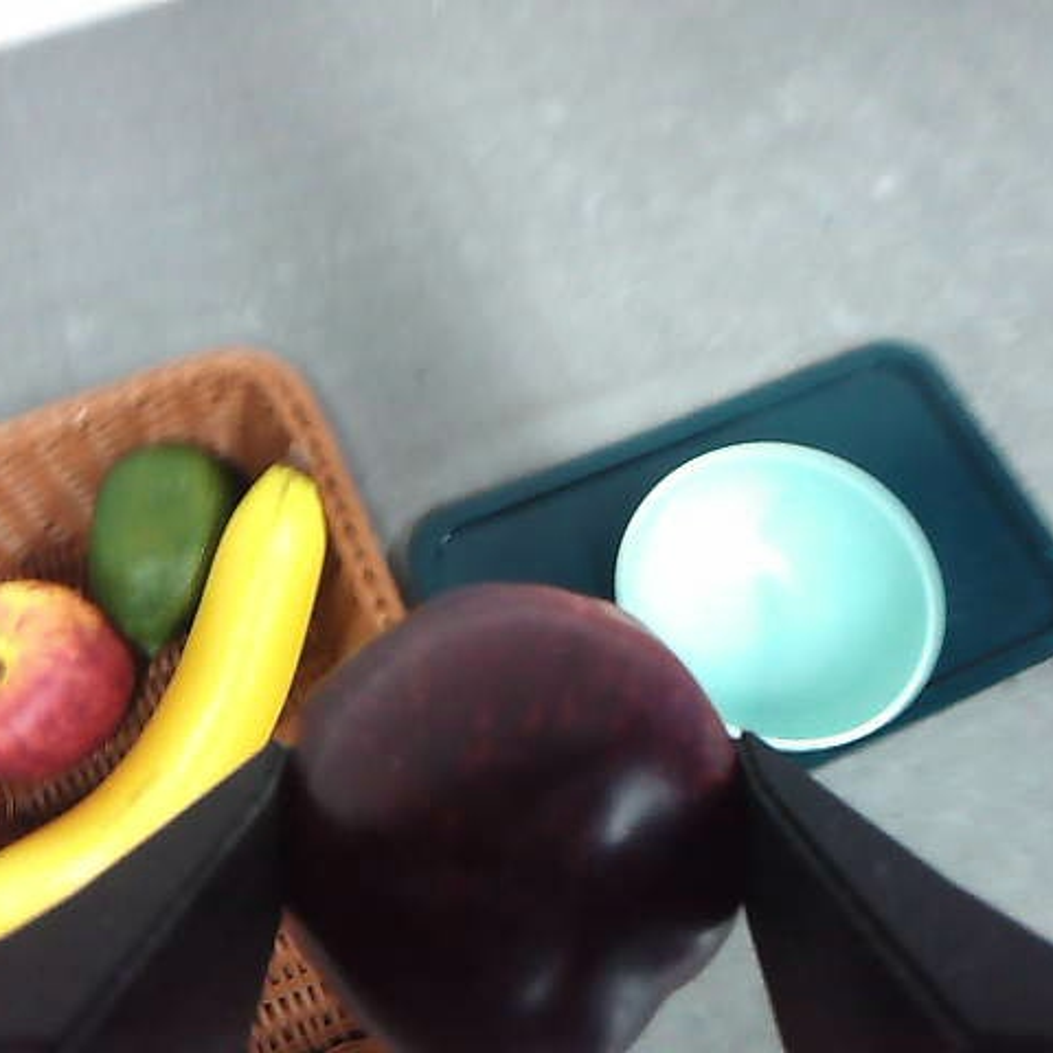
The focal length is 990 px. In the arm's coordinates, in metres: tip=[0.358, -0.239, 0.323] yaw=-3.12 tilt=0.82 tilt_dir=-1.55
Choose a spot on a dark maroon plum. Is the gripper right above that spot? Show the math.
Dark maroon plum: pixel (512, 823)
Where the gripper would land: (524, 767)
Error right in the image ≈ -0.001 m
Error up in the image ≈ -0.011 m
Image right, in the arm's axes = (cos(yaw), sin(yaw)) = (cos(-3.12), sin(-3.12)) = (-1.000, -0.022)
Image up, in the arm's axes = (-sin(yaw), cos(yaw)) = (0.022, -1.000)
Move = error right × image right + error up × image up = -0.001 × (-1.000, -0.022) + (-0.011) × (0.022, -1.000) = (0.001, 0.011) m
Goal = tip + move = (0.358, -0.239) + (0.001, 0.011) = (0.359, -0.228) m
Distance to move = √(0.001² + 0.011²) = 0.011 m
Lined up (within 0.02 m)? 0.011 < 0.02, so yes
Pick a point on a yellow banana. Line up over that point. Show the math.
Yellow banana: pixel (174, 736)
Where the gripper would land: (524, 767)
Error right in the image ≈ -0.126 m
Error up in the image ≈ 0.067 m
Image right, in the arm's axes = (cos(yaw), sin(yaw)) = (cos(-3.12), sin(-3.12)) = (-1.000, -0.022)
Image up, in the arm's axes = (-sin(yaw), cos(yaw)) = (0.022, -1.000)
Move = error right × image right + error up × image up = -0.126 × (-1.000, -0.022) + 0.067 × (0.022, -1.000) = (0.127, -0.064) m
Goal = tip + move = (0.358, -0.239) + (0.127, -0.064) = (0.485, -0.303) m
Distance to move = √(0.127² + (-0.064)²) = 0.142 m
Already lined up (within 0.02 m)? 0.142 ≥ 0.02, so no
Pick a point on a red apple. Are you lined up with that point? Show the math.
Red apple: pixel (20, 678)
Where the gripper would land: (524, 767)
Error right in the image ≈ -0.171 m
Error up in the image ≈ 0.081 m
Image right, in the arm's axes = (cos(yaw), sin(yaw)) = (cos(-3.12), sin(-3.12)) = (-1.000, -0.022)
Image up, in the arm's axes = (-sin(yaw), cos(yaw)) = (0.022, -1.000)
Move = error right × image right + error up × image up = -0.171 × (-1.000, -0.022) + 0.081 × (0.022, -1.000) = (0.173, -0.077) m
Goal = tip + move = (0.358, -0.239) + (0.173, -0.077) = (0.531, -0.316) m
Distance to move = √(0.173² + (-0.077)²) = 0.189 m
Lined up (within 0.02 m)? 0.189 ≥ 0.02, so no
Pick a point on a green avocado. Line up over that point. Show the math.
Green avocado: pixel (154, 538)
Where the gripper would land: (524, 767)
Error right in the image ≈ -0.137 m
Error up in the image ≈ 0.137 m
Image right, in the arm's axes = (cos(yaw), sin(yaw)) = (cos(-3.12), sin(-3.12)) = (-1.000, -0.022)
Image up, in the arm's axes = (-sin(yaw), cos(yaw)) = (0.022, -1.000)
Move = error right × image right + error up × image up = -0.137 × (-1.000, -0.022) + 0.137 × (0.022, -1.000) = (0.140, -0.134) m
Goal = tip + move = (0.358, -0.239) + (0.140, -0.134) = (0.498, -0.373) m
Distance to move = √(0.140² + (-0.134)²) = 0.194 m
Already lined up (within 0.02 m)? 0.194 ≥ 0.02, so no
